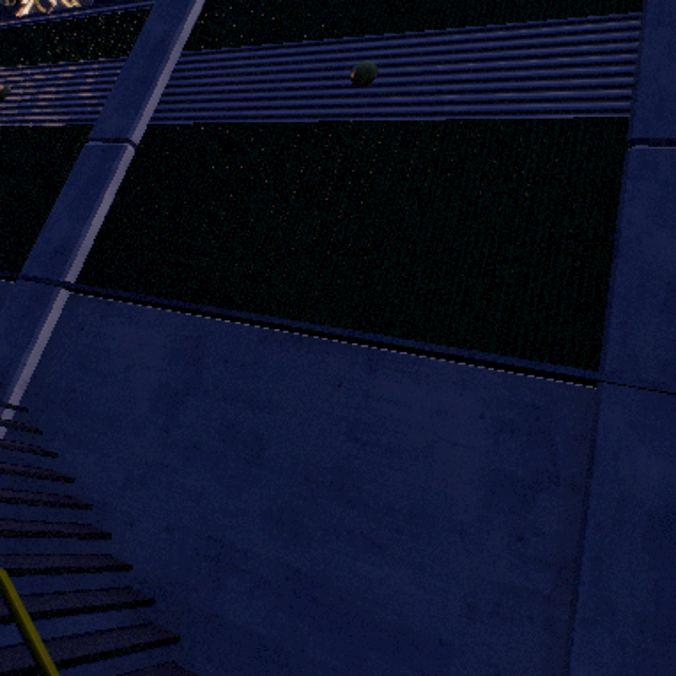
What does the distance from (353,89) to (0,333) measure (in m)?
6.12

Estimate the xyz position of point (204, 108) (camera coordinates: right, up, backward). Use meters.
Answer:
(-2.10, 3.62, -8.47)

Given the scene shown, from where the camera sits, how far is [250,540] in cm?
604

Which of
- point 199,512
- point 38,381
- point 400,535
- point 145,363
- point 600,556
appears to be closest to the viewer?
point 600,556

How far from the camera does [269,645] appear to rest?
567 centimetres

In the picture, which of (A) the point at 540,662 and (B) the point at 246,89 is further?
(B) the point at 246,89

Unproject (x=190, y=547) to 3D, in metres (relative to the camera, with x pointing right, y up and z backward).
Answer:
(-1.56, -2.15, -6.26)

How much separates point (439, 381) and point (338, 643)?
2.52 m

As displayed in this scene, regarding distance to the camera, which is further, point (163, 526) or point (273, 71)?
point (273, 71)

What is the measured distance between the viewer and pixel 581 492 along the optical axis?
5077 millimetres

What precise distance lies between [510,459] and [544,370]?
86 centimetres

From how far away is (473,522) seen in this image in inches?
210

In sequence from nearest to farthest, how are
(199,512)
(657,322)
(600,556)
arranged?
(600,556)
(657,322)
(199,512)

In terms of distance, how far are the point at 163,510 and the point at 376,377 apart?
9.14ft

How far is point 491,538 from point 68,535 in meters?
4.21

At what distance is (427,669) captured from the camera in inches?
202

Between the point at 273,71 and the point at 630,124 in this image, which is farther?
the point at 273,71

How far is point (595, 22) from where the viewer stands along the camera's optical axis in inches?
252

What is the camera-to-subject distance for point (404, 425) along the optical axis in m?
5.81

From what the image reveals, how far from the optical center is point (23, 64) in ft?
35.9

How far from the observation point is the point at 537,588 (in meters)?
5.00

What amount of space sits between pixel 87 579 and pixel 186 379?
93.1 inches

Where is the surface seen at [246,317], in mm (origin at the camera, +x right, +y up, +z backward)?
(-1064, 274, -6597)
